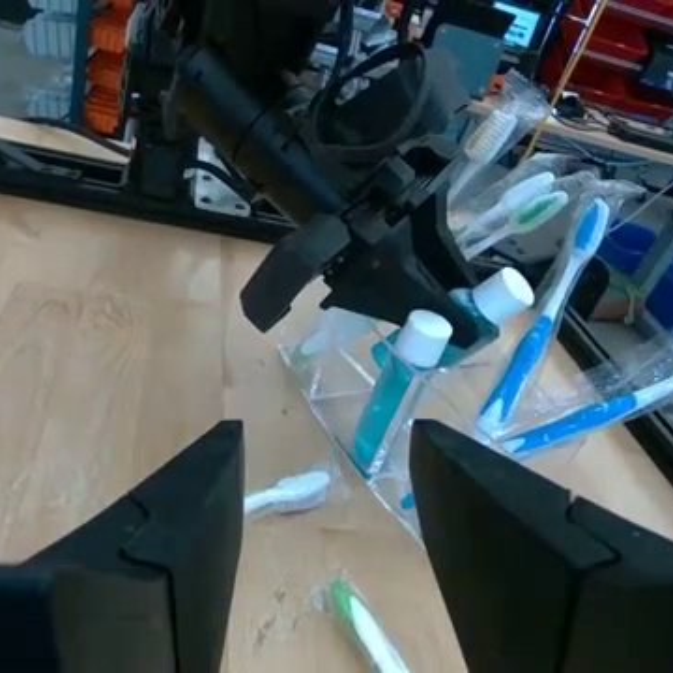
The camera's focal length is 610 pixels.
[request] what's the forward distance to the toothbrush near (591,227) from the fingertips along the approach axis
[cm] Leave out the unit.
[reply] 20.2
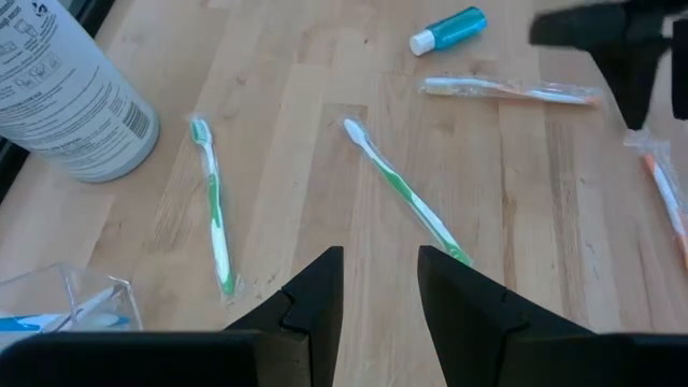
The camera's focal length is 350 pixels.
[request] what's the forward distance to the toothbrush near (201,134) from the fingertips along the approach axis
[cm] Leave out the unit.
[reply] 25.5
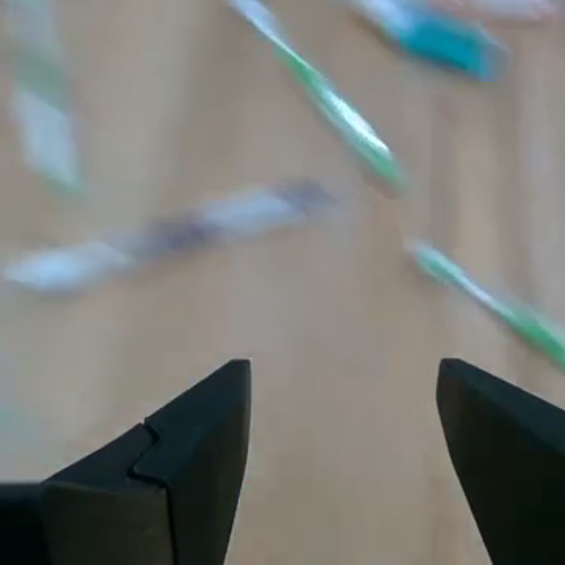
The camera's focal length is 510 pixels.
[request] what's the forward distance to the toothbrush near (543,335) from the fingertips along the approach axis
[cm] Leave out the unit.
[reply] 18.8
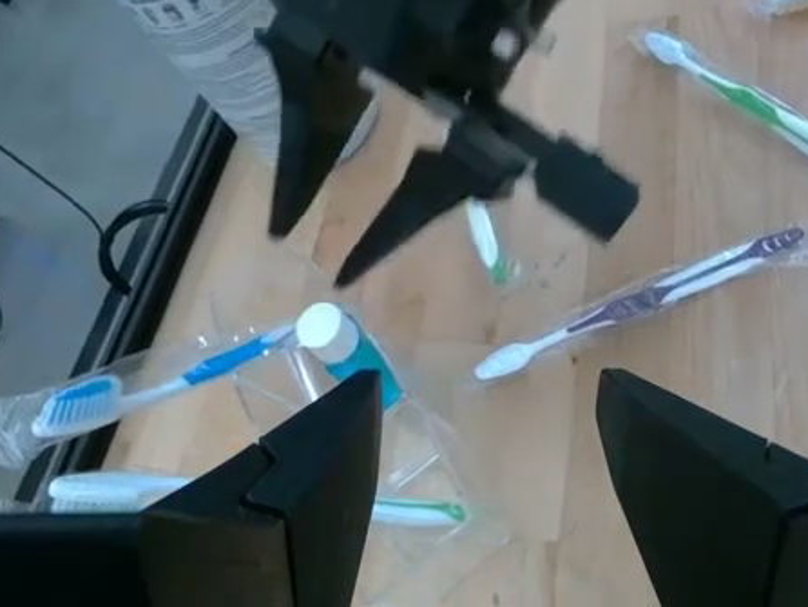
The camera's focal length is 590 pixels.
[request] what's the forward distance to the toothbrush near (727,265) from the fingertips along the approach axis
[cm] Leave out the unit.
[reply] 19.5
